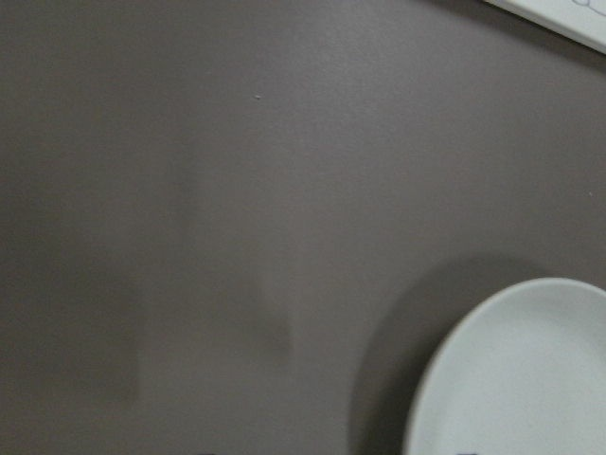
[request] What's the z-distance of pixel (47, 209) from the camera? Tell me briefly.
[reply] 198 mm from the camera.
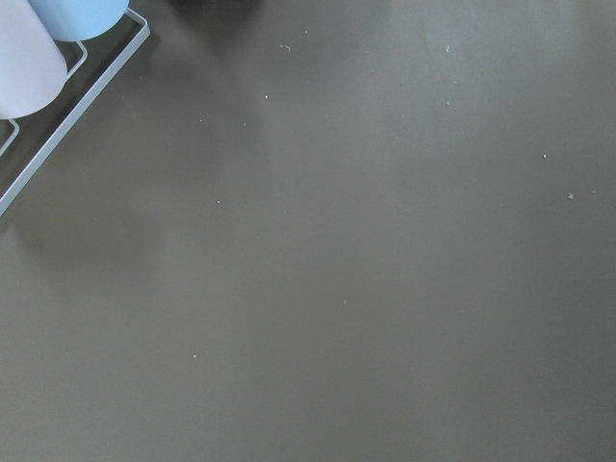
[request] What's the z-distance of pixel (478, 14) from the camera? Tell me briefly.
[reply] 471 mm from the camera.
